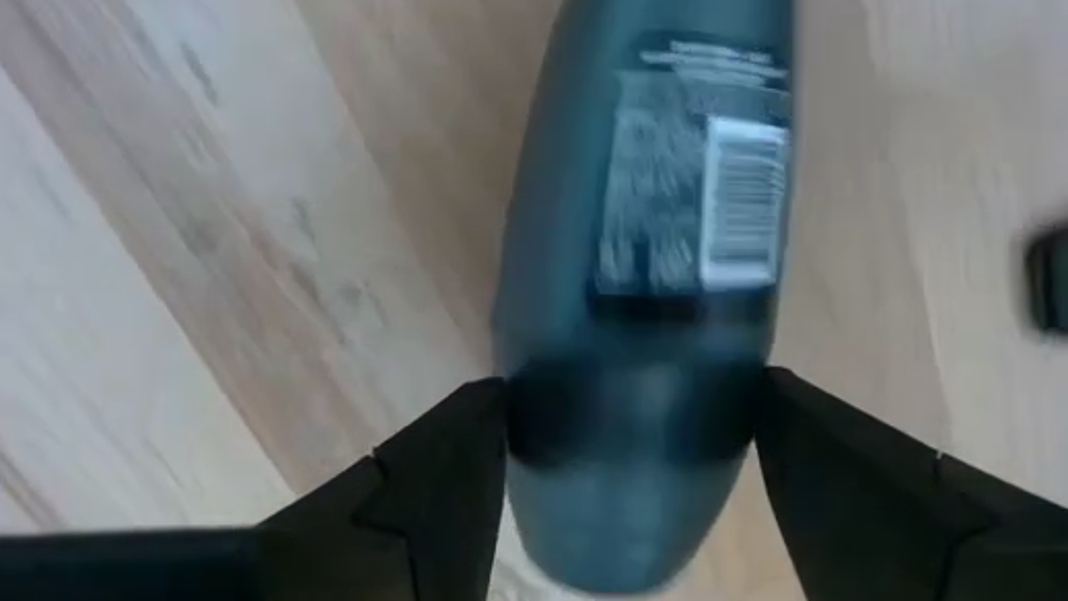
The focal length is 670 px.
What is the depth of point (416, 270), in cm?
12.5
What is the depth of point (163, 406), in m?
0.127
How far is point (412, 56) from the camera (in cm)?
11.3
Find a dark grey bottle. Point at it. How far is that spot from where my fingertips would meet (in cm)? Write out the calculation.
Where the fingertips would meet: pixel (629, 392), depth ≈ 11.0 cm
Dark grey bottle: pixel (651, 204), depth ≈ 8.7 cm
Ahead = object depth − fingertip depth = 8.7 − 11.0 = -2.3 cm
Right of the fingertips ≈ 0.1 cm
Down from the fingertips ≈ -2.8 cm
Straight-line distance = √(ahead² + right² + down²) = √((-2.3)² + 0.1² + (-2.8)²) = 3.6 cm
